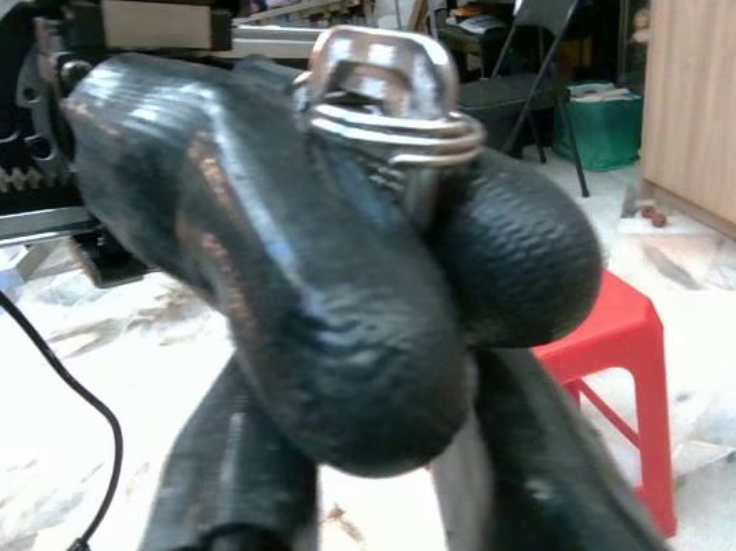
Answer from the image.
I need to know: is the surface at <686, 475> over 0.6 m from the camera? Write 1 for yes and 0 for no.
1
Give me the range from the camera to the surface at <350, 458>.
About 6.3 cm.
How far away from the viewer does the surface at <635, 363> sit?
About 72.4 cm.
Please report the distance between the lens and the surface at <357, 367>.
About 6.1 cm.
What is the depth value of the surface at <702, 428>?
About 102.2 cm.
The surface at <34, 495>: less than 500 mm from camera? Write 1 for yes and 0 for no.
0
